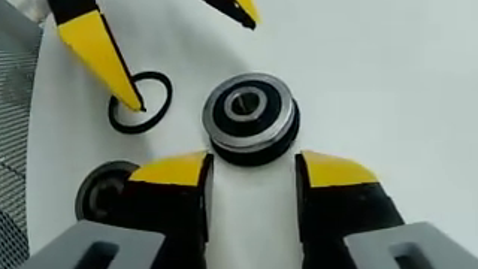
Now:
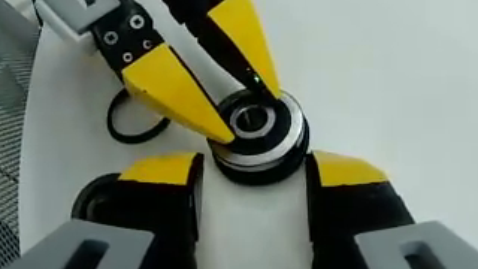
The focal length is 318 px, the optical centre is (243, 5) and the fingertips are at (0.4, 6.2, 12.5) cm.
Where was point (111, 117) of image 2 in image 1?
[112, 108]
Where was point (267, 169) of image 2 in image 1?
[258, 150]
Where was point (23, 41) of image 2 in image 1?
[26, 40]
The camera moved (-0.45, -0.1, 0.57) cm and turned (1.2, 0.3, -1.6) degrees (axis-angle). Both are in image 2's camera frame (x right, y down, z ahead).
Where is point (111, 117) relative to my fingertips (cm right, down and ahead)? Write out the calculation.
In image 1: (112, 108)
Lens distortion: too large to triangulate
Estimated depth ≈ 16.5 cm
Right of the camera ≈ -7.7 cm
Down from the camera ≈ 6.5 cm
From the fingertips = (right, down, depth) − fingertips = (-7.7, 6.5, 16.5) − (0.4, 6.2, 12.5) = (-8.1, 0.3, 4.0) cm
Between the fingers? no
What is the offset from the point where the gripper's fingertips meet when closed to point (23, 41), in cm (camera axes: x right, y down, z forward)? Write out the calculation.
In image 1: (26, 40)
Lens distortion: too large to triangulate
Estimated depth ≈ 25.7 cm
Right of the camera ≈ -21.8 cm
Down from the camera ≈ 3.5 cm
From the fingertips = (right, down, depth) − fingertips = (-21.8, 3.5, 25.7) − (0.4, 6.2, 12.5) = (-22.2, -2.7, 13.2) cm
Between the fingers? no
